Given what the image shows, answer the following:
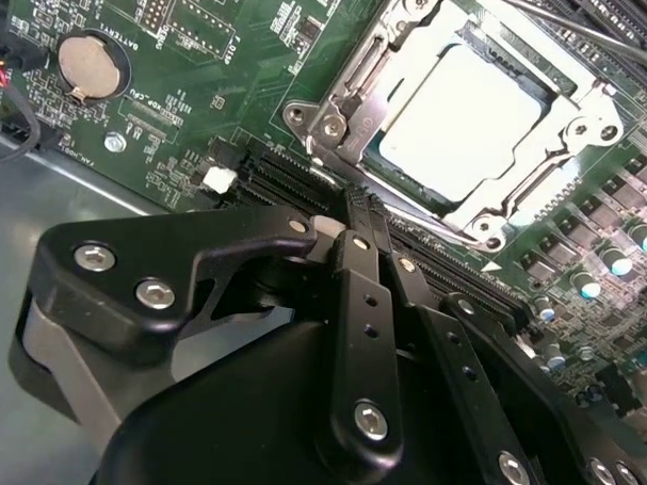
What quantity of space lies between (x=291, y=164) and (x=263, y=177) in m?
0.012

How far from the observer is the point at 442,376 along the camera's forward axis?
0.081 meters

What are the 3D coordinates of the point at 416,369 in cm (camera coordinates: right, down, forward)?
(1.9, 2.7, 8.9)

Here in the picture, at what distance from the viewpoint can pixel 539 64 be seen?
133 mm

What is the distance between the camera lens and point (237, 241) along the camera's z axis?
93 millimetres

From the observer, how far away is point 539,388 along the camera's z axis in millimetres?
96

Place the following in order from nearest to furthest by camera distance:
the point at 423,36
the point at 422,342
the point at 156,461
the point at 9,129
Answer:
the point at 156,461, the point at 422,342, the point at 423,36, the point at 9,129

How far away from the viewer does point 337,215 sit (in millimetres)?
148

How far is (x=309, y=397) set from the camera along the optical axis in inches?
2.77

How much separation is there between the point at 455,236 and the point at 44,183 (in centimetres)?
15.6

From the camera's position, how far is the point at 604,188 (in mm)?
155

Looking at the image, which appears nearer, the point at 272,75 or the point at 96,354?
the point at 96,354

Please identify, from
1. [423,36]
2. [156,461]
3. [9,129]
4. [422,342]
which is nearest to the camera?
[156,461]

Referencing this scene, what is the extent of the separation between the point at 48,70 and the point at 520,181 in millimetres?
171

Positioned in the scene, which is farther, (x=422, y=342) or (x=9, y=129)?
(x=9, y=129)

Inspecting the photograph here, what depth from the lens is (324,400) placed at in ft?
0.216

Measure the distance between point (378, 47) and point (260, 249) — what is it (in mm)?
76

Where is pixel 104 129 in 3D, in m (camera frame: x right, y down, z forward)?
(-0.081, -0.042, 0.156)

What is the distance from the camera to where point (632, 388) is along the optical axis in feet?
0.639

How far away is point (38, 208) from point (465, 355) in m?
0.145

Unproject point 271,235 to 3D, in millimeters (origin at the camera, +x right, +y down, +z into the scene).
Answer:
(-12, -2, 101)

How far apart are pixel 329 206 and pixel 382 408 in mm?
105

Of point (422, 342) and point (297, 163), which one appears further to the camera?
point (297, 163)
